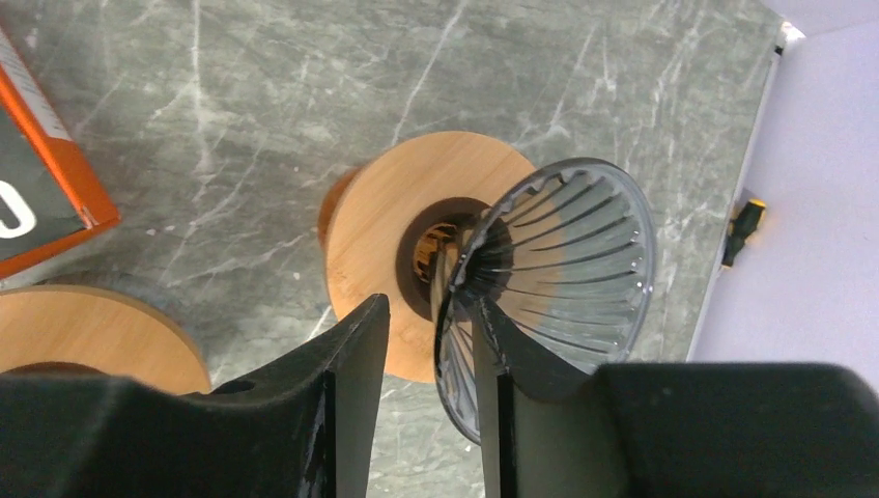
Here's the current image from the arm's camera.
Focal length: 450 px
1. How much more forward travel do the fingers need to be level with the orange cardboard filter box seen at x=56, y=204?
Around 0.072 meters forward.
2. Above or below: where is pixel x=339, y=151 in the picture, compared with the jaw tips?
In the picture, pixel x=339, y=151 is above the jaw tips.
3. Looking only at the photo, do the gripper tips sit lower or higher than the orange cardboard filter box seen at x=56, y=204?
The gripper tips are lower in the photo.
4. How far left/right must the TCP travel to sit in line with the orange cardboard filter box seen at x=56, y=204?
Maybe 0.184 meters left.
